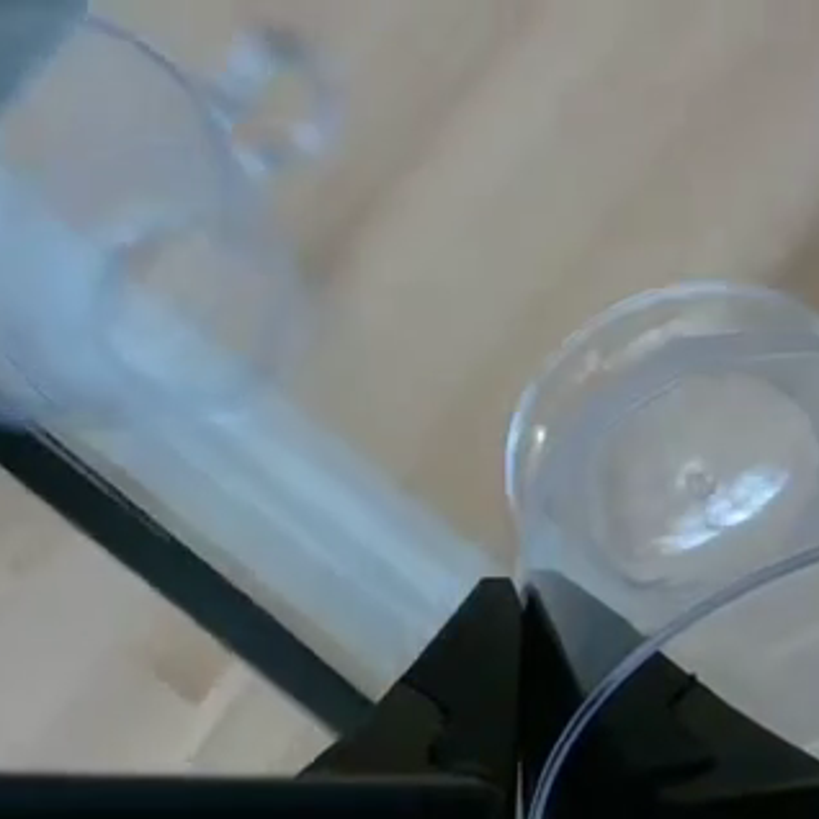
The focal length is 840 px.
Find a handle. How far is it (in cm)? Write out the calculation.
Position in the image: (269, 60)
Opposite edges: (222, 127), (323, 71)
Span in pixels = √((323 - 222)² + (127 - 71)²) = 115 px
True span ≈ 3.1 cm
Distance from the camera = focal length · true span / span in pixels = 840 · 3.1 / 115 = 22.6 cm
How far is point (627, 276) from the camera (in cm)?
22.1
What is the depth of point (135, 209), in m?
0.218
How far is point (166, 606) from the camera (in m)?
0.368
